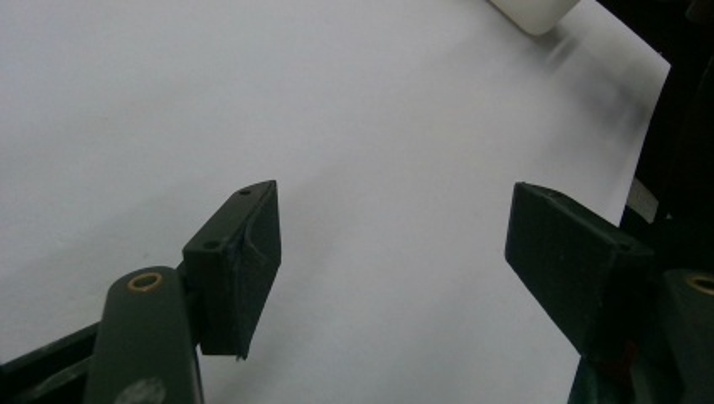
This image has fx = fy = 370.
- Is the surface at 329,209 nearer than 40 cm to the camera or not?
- Yes
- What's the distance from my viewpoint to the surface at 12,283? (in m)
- 0.12 m
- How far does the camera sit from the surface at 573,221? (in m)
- 0.08 m
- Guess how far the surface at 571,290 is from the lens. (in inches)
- 3 in
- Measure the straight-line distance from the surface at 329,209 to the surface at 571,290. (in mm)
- 121 mm
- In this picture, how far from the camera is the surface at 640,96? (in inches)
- 15 in
